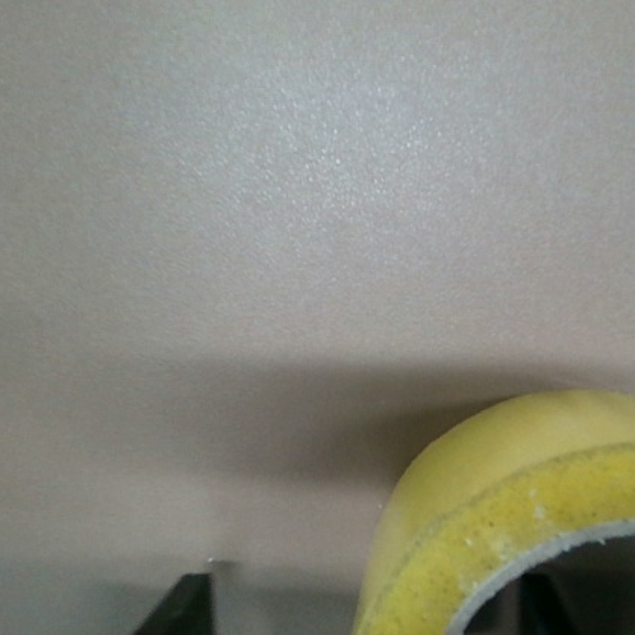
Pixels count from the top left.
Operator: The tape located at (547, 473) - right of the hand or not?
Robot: yes
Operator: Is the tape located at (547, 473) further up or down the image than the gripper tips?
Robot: up
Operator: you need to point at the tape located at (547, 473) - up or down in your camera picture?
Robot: up
